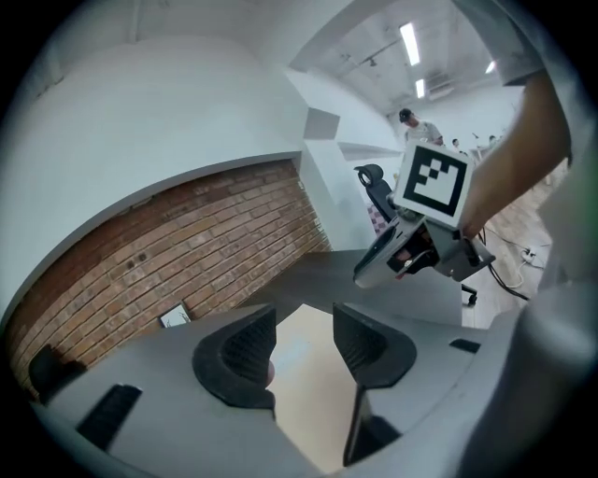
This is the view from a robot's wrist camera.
1. Is the point at (x=379, y=206) further away from the camera than the point at (x=185, y=243)?
A. Yes
B. No
A
2. What's the depth of the point at (x=309, y=192) in this frame?
A. 19.1 inches
B. 57.6 inches
C. 27.6 inches
D. 39.9 inches
D
3. What is the depth value of the point at (x=361, y=353)?
A. 1.4 inches
B. 4.3 inches
C. 2.4 inches
C
4. Can you tell how far the point at (x=419, y=194) is from the camera?
A. 6.2 inches
B. 3.9 inches
B
